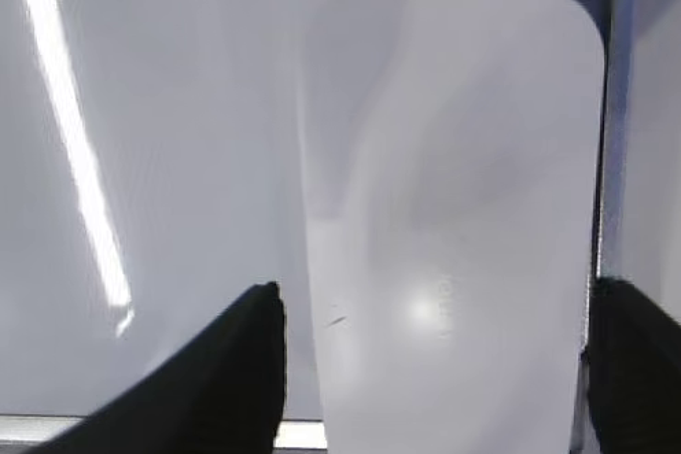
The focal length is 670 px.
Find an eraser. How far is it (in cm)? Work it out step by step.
Position in the image: (451, 224)
Opposite edges: (305, 228), (590, 243)
Span in the image = √((590 - 305)² + (243 - 228)²) = 285 px
Real span ≈ 6.5 cm
Distance = focal length × real span / span in the image = 670 × 6.5 / 285 = 15.3 cm
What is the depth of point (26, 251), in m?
0.201
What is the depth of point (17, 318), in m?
0.210
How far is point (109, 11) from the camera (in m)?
0.172
